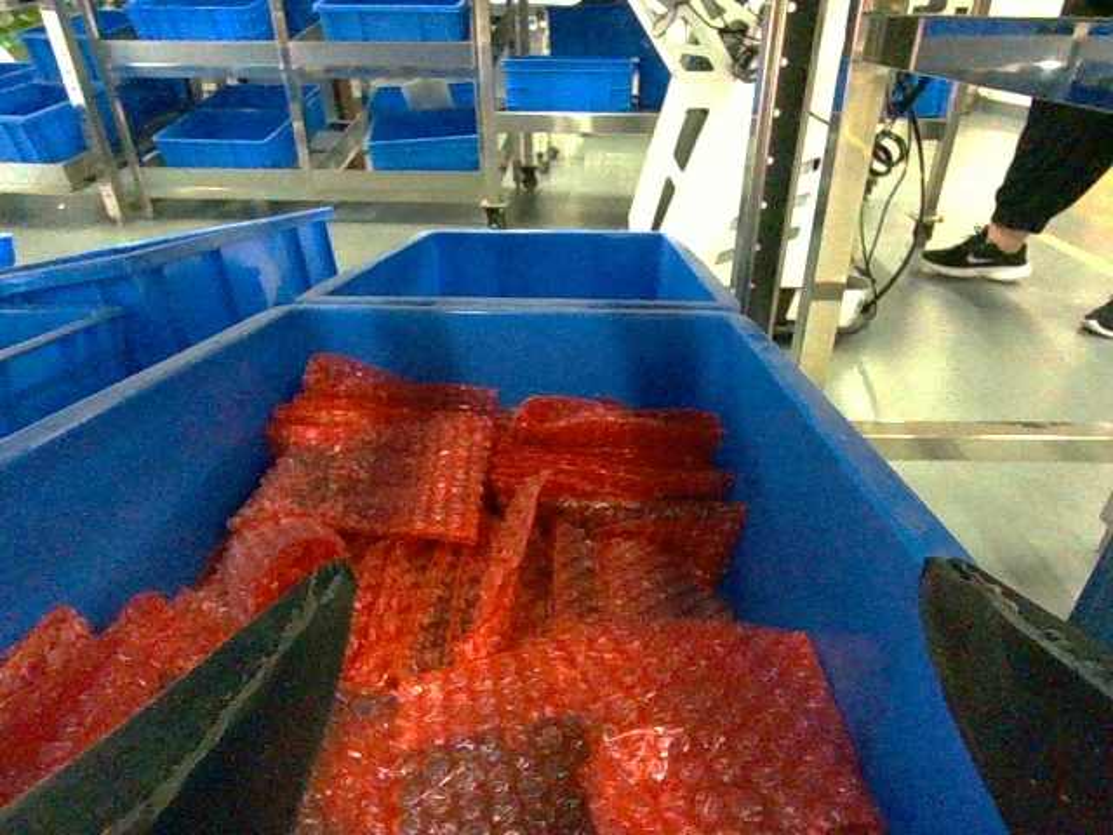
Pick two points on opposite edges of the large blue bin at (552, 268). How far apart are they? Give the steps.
Actual span ~ 34.9 cm
Edge pixels: (364, 265), (709, 272)
Span in pixels = sqrt((709 - 364)**2 + (272 - 265)**2) = 345 px
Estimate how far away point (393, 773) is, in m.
0.229
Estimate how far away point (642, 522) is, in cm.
41.9
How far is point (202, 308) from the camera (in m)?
0.658
